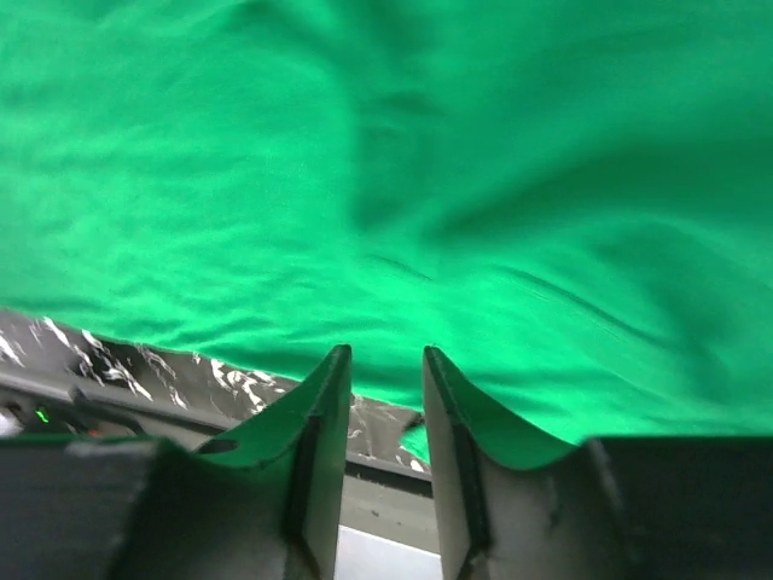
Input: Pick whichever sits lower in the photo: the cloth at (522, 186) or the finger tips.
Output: the finger tips
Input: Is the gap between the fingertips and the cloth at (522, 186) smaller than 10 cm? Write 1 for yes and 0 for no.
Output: 1
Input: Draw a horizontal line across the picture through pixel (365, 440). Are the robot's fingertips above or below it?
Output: above
